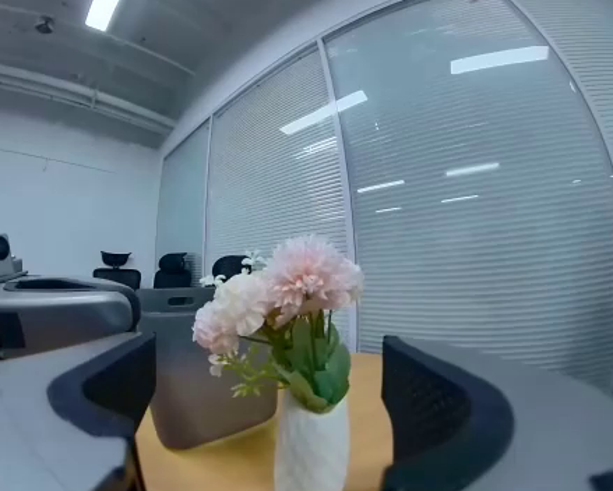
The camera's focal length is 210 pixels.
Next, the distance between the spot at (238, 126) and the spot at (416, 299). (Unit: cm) 150.3
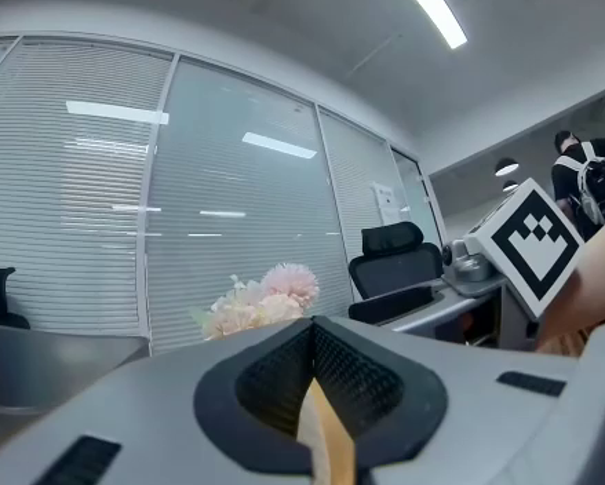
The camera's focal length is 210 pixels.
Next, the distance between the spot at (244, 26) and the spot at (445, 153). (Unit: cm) 293.0
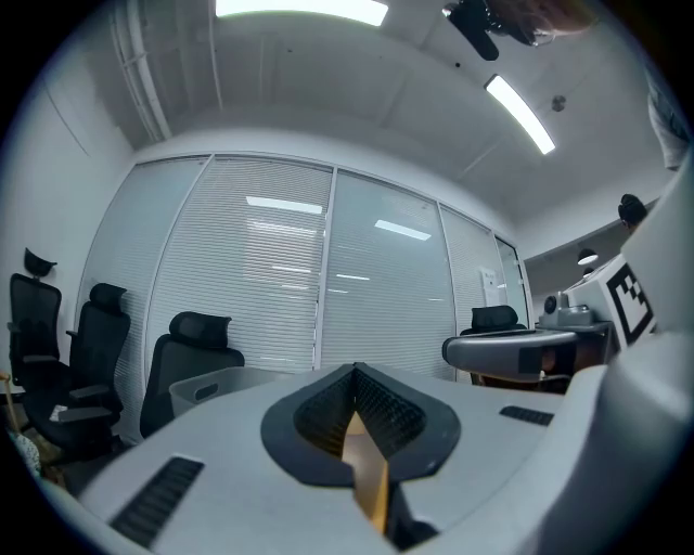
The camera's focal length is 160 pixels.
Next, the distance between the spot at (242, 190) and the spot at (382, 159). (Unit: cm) 134.2
